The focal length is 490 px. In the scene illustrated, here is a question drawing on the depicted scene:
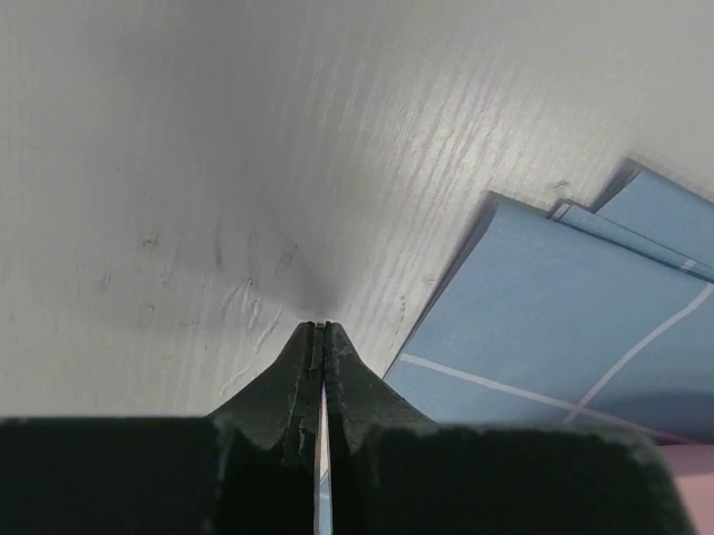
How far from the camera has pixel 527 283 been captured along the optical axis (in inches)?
6.24

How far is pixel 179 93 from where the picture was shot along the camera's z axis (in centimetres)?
12.1

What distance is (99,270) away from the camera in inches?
5.66

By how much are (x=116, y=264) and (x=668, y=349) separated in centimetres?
19.4

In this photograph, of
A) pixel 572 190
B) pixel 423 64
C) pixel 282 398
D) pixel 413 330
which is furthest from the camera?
pixel 413 330

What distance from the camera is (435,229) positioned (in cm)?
14.7

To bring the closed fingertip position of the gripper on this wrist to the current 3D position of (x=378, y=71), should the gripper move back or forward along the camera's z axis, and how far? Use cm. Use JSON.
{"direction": "back", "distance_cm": 2.7}

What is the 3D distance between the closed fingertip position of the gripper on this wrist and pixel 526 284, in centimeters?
6.5

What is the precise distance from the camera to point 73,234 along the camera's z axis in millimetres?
137

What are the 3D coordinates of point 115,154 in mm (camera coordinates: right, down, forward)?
(-66, -31, 127)

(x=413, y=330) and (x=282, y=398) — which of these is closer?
(x=282, y=398)

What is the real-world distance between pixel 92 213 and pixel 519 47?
4.98 inches

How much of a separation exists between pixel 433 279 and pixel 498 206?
0.030m

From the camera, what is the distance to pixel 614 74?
0.129m

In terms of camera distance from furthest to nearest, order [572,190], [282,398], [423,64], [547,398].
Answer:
1. [547,398]
2. [572,190]
3. [423,64]
4. [282,398]

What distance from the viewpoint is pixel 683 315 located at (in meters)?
0.170

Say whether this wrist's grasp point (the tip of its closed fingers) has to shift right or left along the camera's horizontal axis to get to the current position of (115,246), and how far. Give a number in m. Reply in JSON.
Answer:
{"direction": "left", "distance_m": 0.065}

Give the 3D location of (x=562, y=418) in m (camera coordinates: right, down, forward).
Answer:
(0.082, 0.060, 0.192)

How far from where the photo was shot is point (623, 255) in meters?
0.156

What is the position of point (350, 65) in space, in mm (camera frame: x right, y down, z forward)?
(-1, -52, 121)

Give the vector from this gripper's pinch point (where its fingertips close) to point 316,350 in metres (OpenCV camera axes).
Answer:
(-0.001, 0.004, -0.036)

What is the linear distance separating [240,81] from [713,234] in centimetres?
15.3

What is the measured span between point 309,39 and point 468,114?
0.046 m

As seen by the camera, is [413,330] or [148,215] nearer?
[148,215]

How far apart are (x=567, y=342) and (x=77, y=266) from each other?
0.547ft

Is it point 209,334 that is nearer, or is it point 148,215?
point 148,215

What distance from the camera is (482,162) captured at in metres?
0.137
